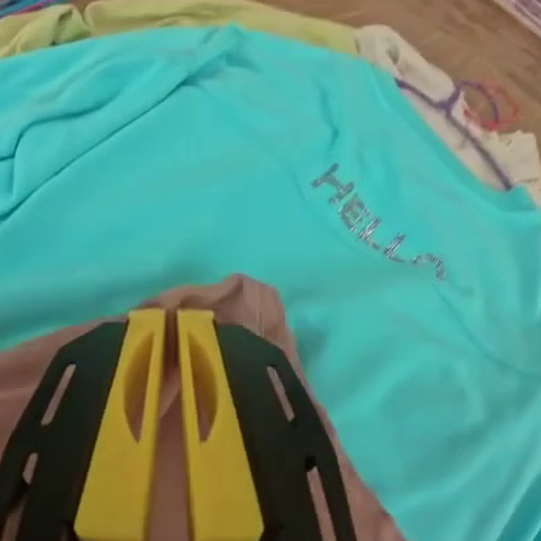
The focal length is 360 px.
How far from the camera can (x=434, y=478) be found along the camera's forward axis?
189 mm

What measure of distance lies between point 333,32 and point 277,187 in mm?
278

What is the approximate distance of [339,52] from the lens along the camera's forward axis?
38.2cm

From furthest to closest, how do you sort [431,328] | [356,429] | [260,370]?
[431,328]
[356,429]
[260,370]

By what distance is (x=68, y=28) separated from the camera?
11.63 inches

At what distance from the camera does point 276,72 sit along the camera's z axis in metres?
0.340

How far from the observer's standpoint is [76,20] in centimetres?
29.7

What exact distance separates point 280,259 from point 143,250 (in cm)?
8.8

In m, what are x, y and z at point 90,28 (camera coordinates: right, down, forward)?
(-0.172, -0.271, 0.316)

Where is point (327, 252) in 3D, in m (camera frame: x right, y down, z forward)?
(0.039, -0.012, 0.256)

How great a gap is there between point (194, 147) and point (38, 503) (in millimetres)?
255

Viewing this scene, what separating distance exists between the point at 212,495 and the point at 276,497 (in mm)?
13

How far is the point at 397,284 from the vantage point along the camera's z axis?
0.257 m

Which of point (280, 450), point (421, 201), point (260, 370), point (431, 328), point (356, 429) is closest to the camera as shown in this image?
point (280, 450)

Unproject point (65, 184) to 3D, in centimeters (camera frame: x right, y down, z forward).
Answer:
(-13.3, -6.1, 21.4)

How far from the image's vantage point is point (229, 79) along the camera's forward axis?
312 mm

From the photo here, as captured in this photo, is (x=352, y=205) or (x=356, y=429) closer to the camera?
(x=356, y=429)

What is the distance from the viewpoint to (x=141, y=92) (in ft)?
0.883

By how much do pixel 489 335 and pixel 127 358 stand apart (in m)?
0.264

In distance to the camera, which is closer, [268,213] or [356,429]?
[356,429]

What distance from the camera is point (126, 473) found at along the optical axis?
0.194 ft

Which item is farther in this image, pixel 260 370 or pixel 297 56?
pixel 297 56

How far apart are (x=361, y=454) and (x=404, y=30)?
0.695 metres
